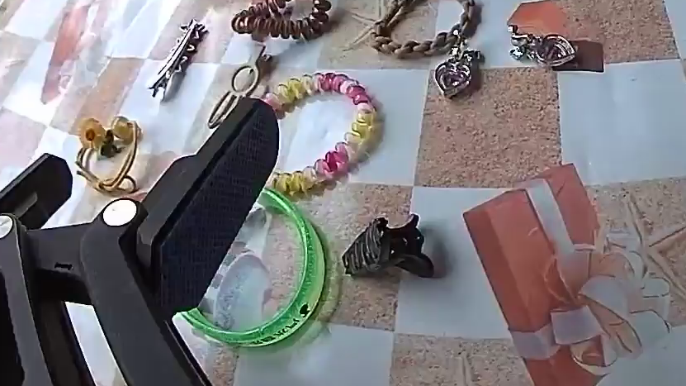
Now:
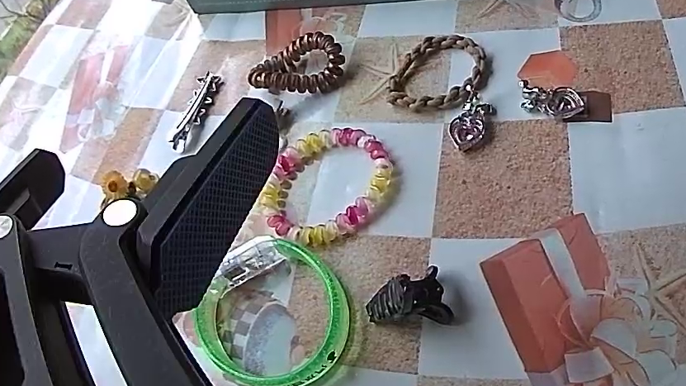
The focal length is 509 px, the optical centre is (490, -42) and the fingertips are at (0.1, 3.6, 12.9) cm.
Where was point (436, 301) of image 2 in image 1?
[415, 251]
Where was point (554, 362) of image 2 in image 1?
[539, 321]
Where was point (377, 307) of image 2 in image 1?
[354, 257]
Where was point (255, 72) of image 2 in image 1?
[238, 17]
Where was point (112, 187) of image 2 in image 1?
[90, 136]
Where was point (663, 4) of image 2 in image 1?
out of view
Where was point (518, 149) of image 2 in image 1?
[506, 96]
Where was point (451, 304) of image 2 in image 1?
[432, 255]
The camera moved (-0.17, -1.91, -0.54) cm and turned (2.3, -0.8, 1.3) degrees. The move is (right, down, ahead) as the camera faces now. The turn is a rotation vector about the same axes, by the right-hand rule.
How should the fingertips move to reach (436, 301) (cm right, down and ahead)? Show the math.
Match in image 1: (415, 251)
Lens distortion: too large to triangulate
Depth by eye ≈ 16.7 cm
Right of the camera ≈ -2.1 cm
Down from the camera ≈ 13.5 cm
From the fingertips = (right, down, depth) − fingertips = (-2.1, 13.5, 16.7) − (0.1, 3.6, 12.9) = (-2.2, 9.9, 3.8) cm
Between the fingers? no
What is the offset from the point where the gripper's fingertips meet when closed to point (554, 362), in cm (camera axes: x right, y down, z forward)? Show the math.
Match in image 1: (539, 321)
Lens distortion: too large to triangulate
Depth by eye ≈ 15.2 cm
Right of the camera ≈ 2.5 cm
Down from the camera ≈ 15.8 cm
From the fingertips = (right, down, depth) − fingertips = (2.5, 15.8, 15.2) − (0.1, 3.6, 12.9) = (2.4, 12.2, 2.3) cm
Between the fingers? no
